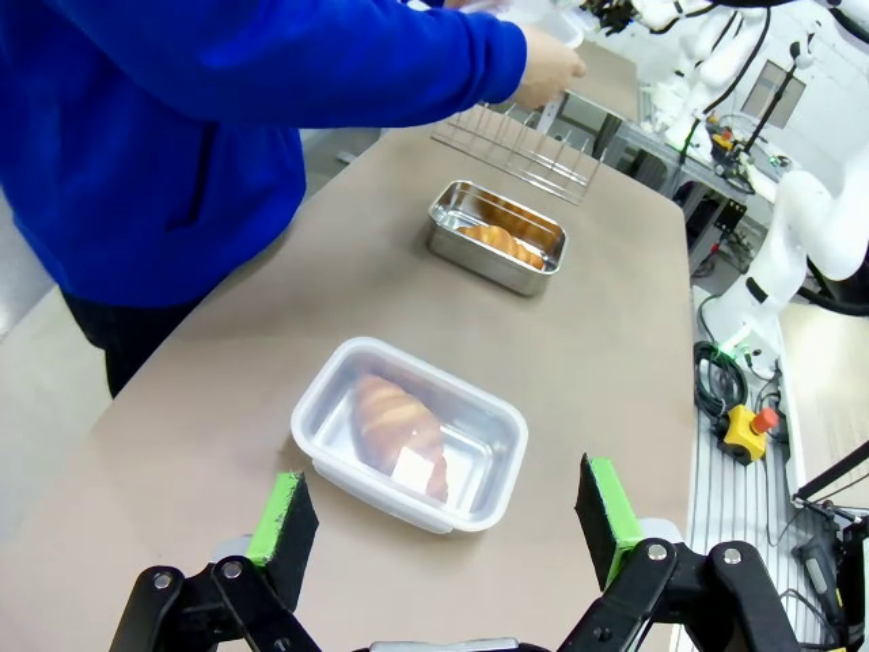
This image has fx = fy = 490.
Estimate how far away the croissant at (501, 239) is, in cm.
69.0
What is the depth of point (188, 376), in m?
0.446
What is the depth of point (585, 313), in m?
0.662
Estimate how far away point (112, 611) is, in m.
0.289
